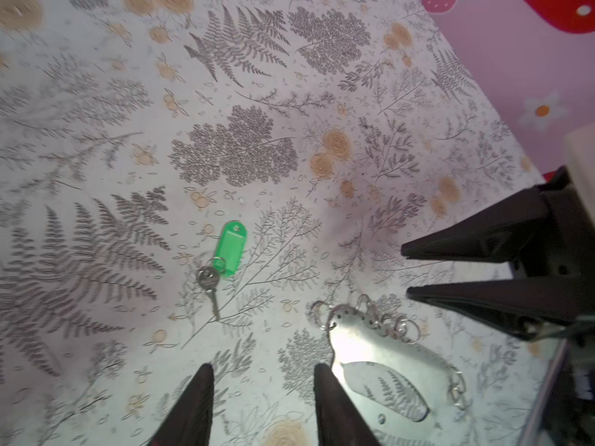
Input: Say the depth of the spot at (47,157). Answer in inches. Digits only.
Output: 6.8
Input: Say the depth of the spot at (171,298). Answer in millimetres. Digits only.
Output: 184
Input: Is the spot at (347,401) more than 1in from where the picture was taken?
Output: Yes.
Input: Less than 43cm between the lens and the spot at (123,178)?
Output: Yes.
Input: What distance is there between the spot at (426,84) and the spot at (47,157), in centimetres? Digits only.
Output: 50.8
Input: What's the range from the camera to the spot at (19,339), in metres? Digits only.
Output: 0.136
